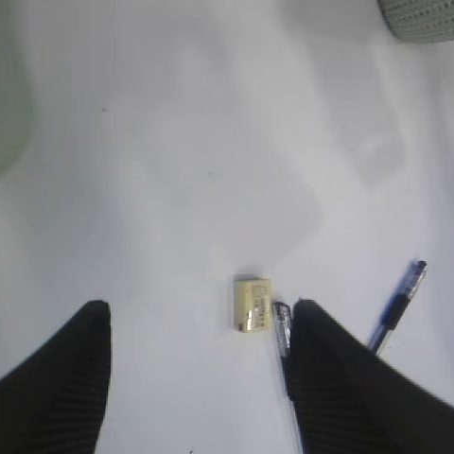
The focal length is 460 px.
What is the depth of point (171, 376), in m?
0.276
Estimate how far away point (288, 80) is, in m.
0.334
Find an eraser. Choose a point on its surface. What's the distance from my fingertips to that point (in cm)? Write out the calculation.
Where the fingertips would meet: at (201, 334), depth ≈ 12.0 cm
Eraser: at (252, 302), depth ≈ 29.6 cm
Ahead = object depth - fingertip depth = 29.6 - 12.0 = 17.6 cm
Right of the fingertips ≈ 3.5 cm
Down from the fingertips ≈ 2.6 cm
Total distance = √(ahead² + right² + down²) = √(17.6² + 3.5² + 2.6²) = 18.1 cm
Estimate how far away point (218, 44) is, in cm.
30.2
